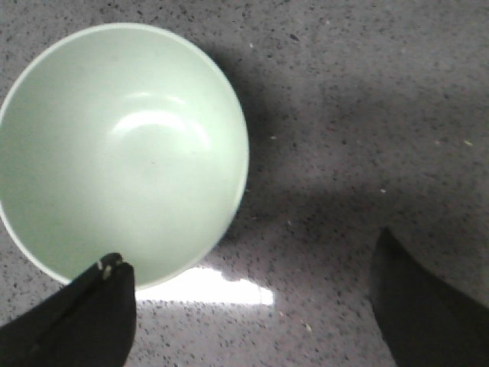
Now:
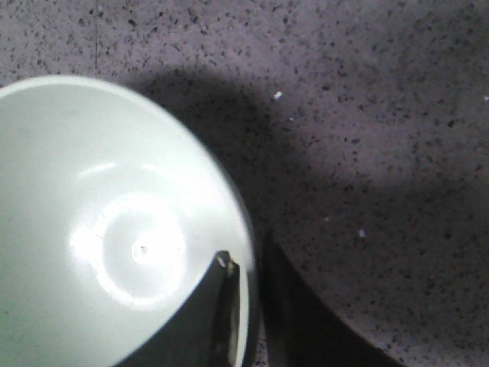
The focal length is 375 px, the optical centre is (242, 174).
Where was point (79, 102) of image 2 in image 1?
[122, 47]
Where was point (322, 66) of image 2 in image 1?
[270, 44]
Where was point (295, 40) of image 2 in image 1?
[252, 27]
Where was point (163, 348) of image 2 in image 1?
on the gripper
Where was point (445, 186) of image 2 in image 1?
[343, 113]
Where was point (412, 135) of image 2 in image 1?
[324, 84]
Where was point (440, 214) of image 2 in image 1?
[341, 130]
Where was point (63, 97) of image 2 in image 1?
[113, 41]
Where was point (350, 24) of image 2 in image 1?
[286, 19]
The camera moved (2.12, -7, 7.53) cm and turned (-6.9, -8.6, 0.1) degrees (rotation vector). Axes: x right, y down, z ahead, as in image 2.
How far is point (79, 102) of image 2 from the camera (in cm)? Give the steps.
In image 1: (122, 47)
Lens distortion: small
With the camera's turn undone = (122, 47) rotated by (6.9, 8.6, -0.1) degrees = (177, 0)
Parallax in y = 0 - 102 = -102 px
Pixels from centre = 0 - 174 = -174 px
Depth = (focal length * move down - pixels from centre * move ahead) / parallax = (375 * (-7) - (-174) * 7.53) / (-102) = (-2625 - (-1310.22)) / (-102) = -1314.78 / (-102) = 12.9 cm
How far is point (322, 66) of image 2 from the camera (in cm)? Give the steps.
In image 1: (270, 44)
Lens distortion: small
With the camera's turn undone = (270, 44) rotated by (6.9, 8.6, -0.1) degrees = (330, -13)
Parallax in y = -13 - 66 = -79 px
Pixels from centre = -13 - 174 = -187 px
Depth = (focal length * move down - pixels from centre * move ahead) / parallax = (375 * (-7) - (-187) * 7.53) / (-79) = (-2625 - (-1408.11)) / (-79) = -1216.89 / (-79) = 15.4 cm
